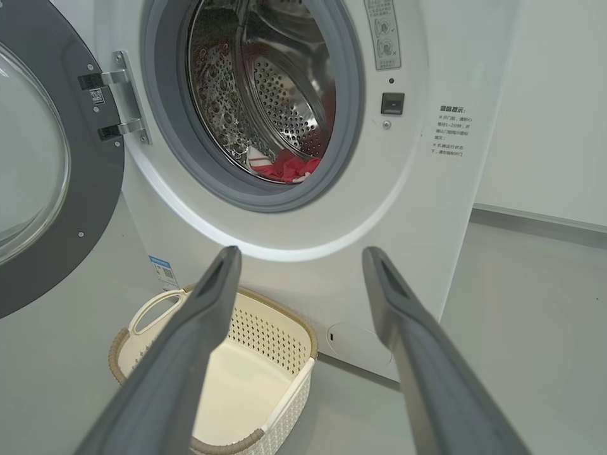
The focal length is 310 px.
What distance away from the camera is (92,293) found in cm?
72.1

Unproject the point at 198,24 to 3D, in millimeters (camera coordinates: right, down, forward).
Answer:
(-153, -298, 443)

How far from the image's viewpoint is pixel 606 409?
48.1cm

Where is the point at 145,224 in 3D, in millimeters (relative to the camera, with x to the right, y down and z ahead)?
(-292, -7, 561)

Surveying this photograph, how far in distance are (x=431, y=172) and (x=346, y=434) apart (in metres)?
0.389

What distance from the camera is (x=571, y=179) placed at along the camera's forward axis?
74.8cm

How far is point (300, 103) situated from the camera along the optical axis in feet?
2.337

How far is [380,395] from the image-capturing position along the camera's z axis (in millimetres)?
503

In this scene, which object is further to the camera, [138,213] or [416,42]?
[138,213]

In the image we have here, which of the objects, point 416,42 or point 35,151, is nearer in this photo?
point 416,42

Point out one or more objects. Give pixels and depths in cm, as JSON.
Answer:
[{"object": "washing machine", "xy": [289, 279], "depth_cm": 47.0}, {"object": "tiny code tag", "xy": [95, 97], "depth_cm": 38.9}, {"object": "pictogram label", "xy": [382, 31], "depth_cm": 27.4}, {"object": "blue sticker", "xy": [162, 271], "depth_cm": 62.3}]

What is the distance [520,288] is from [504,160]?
1.026ft

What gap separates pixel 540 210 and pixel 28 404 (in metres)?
1.175

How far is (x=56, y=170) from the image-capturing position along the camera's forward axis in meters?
0.366

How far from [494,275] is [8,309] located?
0.896 m

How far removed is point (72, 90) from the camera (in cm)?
36.4

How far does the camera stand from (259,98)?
717mm

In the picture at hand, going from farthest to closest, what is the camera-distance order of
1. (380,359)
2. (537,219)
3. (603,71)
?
(537,219)
(603,71)
(380,359)
